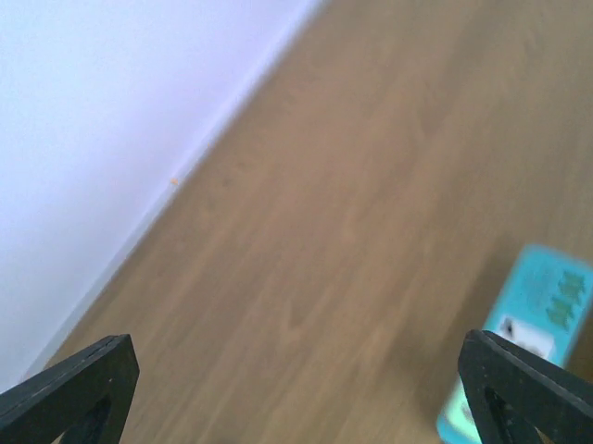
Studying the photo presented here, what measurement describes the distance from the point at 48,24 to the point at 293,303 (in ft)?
1.062

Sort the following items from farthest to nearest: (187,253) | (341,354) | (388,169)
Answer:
(187,253) > (388,169) > (341,354)

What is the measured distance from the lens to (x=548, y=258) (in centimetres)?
27.3

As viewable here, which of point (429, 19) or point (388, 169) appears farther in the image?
point (429, 19)

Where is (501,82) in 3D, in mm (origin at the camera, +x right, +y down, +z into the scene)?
(225, -156, 392)

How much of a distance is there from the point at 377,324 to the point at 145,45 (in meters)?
0.363

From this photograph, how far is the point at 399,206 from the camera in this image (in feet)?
1.186

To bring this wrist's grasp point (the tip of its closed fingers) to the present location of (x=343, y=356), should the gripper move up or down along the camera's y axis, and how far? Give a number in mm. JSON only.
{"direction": "down", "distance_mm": 79}

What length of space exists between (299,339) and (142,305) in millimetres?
186

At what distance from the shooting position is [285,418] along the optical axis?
30.5 cm

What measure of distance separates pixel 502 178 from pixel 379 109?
15.8 centimetres

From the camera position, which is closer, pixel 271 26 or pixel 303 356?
pixel 303 356

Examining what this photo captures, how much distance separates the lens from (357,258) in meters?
0.350

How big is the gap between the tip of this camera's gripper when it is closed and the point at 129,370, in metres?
0.043

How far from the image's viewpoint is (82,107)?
352 mm

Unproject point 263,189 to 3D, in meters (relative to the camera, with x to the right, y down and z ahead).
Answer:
(-0.037, -0.043, 0.422)

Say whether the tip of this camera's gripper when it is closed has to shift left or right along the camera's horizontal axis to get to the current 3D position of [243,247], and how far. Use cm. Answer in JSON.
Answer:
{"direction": "left", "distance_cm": 5.7}

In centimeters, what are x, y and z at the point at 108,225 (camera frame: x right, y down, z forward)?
(-22.0, -0.1, 42.6)

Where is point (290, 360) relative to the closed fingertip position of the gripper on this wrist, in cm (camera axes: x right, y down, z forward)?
(-0.5, 8.7, 23.0)

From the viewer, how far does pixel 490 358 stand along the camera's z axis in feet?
0.262

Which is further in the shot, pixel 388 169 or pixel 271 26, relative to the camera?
pixel 271 26

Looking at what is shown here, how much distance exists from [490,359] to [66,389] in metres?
0.087

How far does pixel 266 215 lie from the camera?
40.5cm

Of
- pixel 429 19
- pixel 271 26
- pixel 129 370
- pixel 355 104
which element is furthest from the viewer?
pixel 271 26

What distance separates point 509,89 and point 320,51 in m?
0.247

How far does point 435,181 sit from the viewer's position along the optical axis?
36.3cm

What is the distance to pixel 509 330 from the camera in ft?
0.850
